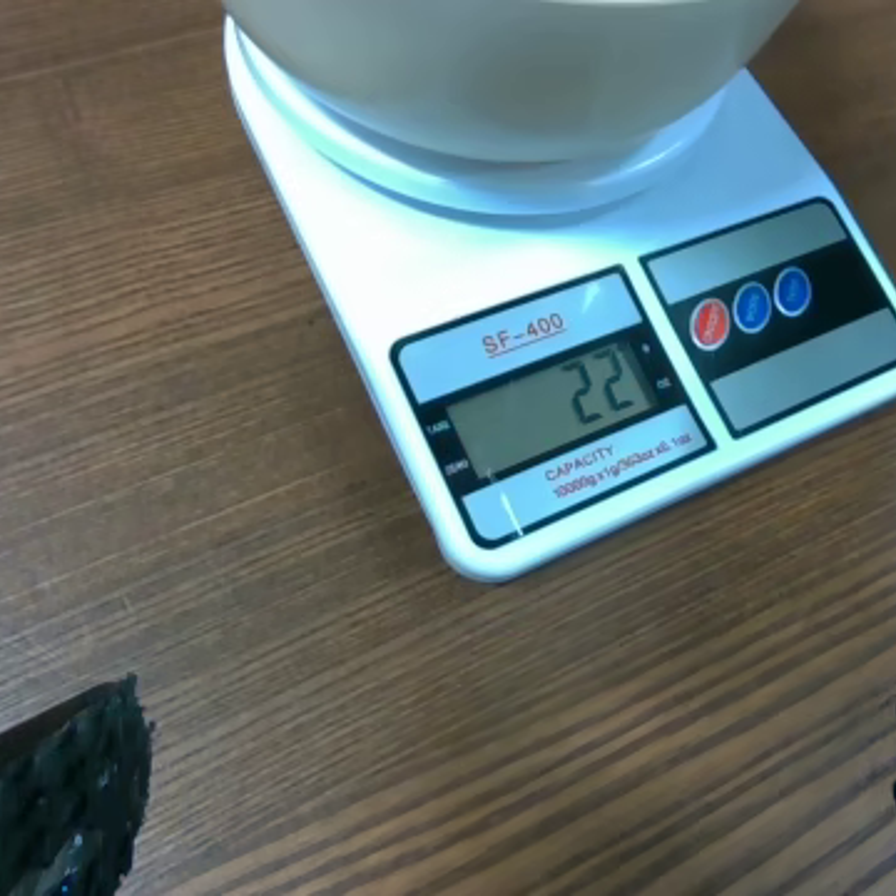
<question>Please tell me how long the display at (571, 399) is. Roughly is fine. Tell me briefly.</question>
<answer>The longest measurement of the display at (571, 399) is around 5 centimetres.</answer>
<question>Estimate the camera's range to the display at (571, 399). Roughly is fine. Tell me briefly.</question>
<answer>Measured from the camera, the display at (571, 399) is 20 centimetres away.</answer>
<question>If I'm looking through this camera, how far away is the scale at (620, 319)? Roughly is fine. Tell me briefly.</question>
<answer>The scale at (620, 319) sits 21 centimetres from the camera.</answer>
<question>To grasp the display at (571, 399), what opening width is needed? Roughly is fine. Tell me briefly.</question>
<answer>The estimated width of the display at (571, 399) is 2 centimetres.</answer>
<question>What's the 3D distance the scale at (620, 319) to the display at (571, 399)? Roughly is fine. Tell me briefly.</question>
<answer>The distance separating the scale at (620, 319) and the display at (571, 399) is roughly 3 centimetres.</answer>
